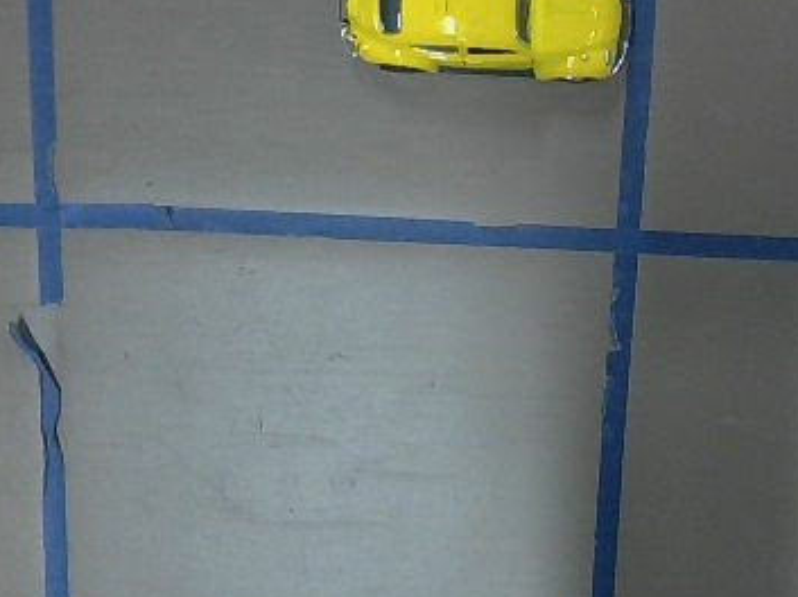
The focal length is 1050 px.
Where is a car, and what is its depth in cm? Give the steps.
Location: (423, 5)
Edges: (339, 5), (628, 17)
Span in pixels = sqrt((628 - 339)^2 + (17 - 5)^2) = 289 px
Physical span: about 11.2 cm
Distance from the camera = focal length * physical span / span in pixels = 1050 * 11.2 / 289 = 40.7 cm
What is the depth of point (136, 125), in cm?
43.2
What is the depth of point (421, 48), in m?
0.40
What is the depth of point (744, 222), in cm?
43.7
